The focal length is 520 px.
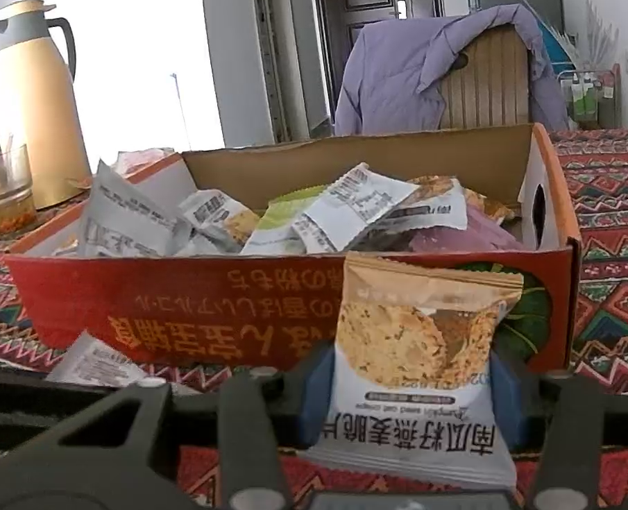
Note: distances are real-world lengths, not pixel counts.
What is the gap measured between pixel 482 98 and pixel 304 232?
1000mm

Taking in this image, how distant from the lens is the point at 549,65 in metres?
1.049

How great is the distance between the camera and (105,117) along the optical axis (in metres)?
2.999

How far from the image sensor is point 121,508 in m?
0.056

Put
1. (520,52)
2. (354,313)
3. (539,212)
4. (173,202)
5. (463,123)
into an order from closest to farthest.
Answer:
(354,313)
(539,212)
(173,202)
(520,52)
(463,123)

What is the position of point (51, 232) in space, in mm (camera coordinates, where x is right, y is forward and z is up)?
(-188, 332, 14)

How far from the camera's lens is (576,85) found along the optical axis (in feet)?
5.384

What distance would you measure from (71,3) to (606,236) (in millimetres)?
3386

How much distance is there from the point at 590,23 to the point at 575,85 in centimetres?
61.9

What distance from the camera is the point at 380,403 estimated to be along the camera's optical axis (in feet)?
0.418

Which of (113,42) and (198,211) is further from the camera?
(113,42)

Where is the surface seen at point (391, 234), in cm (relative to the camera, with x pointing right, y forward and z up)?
(3.7, 24.6, 1.0)

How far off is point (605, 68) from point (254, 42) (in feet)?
7.592

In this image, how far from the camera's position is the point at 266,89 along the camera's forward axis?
11.626 ft

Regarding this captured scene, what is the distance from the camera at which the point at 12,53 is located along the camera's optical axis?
62.8 cm

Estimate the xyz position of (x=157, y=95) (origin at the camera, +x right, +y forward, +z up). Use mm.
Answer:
(-950, 2859, 914)

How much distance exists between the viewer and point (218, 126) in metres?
2.865

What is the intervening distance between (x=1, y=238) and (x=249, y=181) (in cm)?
38.9

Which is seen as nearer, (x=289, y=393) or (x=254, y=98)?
(x=289, y=393)

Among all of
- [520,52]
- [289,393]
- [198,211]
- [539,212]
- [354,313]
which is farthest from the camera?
[520,52]

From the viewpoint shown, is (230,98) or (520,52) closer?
(520,52)

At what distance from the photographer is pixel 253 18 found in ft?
10.729

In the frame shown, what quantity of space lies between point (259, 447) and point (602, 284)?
26.6 centimetres
